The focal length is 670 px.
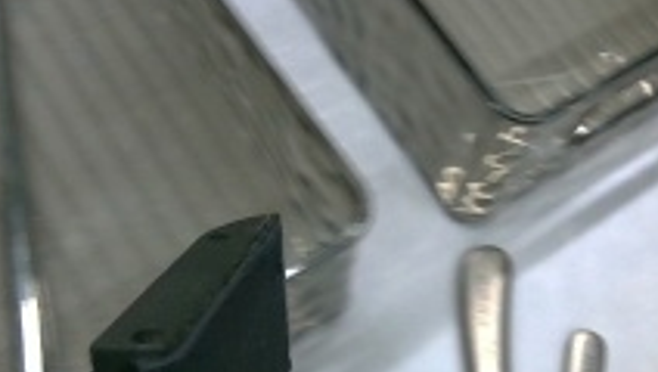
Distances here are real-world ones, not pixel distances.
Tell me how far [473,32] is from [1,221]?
18.1 cm

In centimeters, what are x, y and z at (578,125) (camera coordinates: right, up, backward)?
(7.5, 1.9, -19.4)

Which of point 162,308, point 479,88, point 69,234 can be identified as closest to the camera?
point 162,308

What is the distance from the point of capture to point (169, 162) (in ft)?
0.806

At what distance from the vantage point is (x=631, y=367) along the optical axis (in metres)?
0.214

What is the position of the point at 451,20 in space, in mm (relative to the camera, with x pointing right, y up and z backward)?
(51, 68, -273)

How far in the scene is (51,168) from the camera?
245 mm

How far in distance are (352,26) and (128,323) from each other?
17.5cm

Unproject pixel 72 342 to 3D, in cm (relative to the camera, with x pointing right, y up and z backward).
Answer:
(-7.6, -4.8, -22.0)

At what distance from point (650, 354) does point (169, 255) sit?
166 millimetres

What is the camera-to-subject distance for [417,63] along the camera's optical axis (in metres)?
0.200

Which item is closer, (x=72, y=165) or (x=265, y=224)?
(x=265, y=224)

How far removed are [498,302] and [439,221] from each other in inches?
1.41

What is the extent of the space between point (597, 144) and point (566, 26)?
0.065 meters

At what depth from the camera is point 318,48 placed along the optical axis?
0.880 ft

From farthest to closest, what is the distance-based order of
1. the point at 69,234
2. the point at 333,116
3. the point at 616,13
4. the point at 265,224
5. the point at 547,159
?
the point at 616,13 > the point at 333,116 > the point at 69,234 > the point at 547,159 > the point at 265,224

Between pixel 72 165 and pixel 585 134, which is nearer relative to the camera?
pixel 585 134

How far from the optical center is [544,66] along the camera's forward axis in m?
0.264

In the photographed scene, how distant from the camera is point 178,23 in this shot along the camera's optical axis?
0.256m

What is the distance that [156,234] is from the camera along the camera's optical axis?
0.235 meters

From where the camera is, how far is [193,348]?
71 millimetres

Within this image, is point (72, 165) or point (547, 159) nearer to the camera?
point (547, 159)
